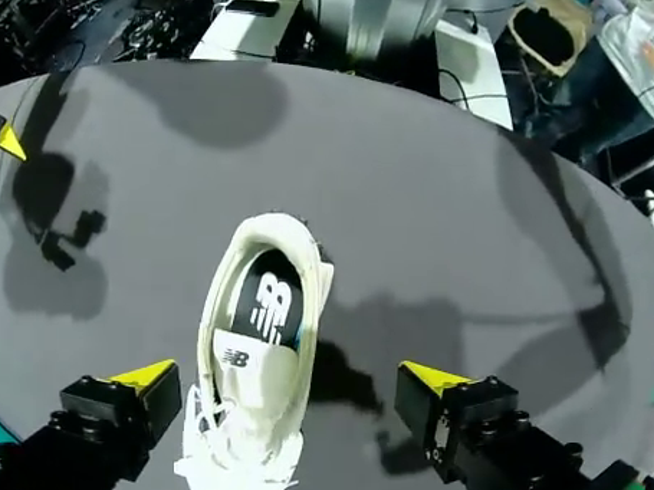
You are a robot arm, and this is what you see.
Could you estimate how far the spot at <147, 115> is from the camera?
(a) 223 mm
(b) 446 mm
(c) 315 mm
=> (c)
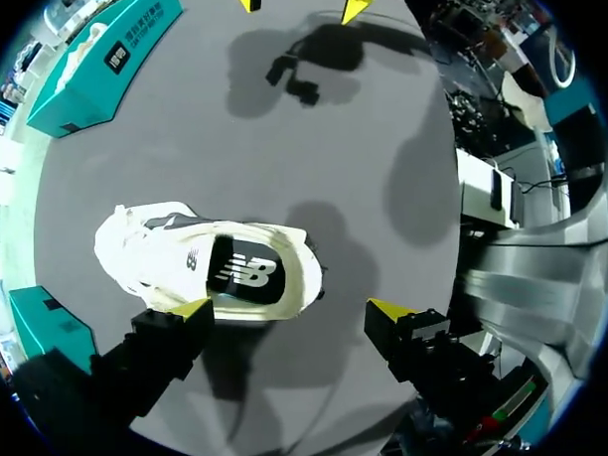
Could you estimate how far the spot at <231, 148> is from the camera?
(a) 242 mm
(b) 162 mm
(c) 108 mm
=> (a)
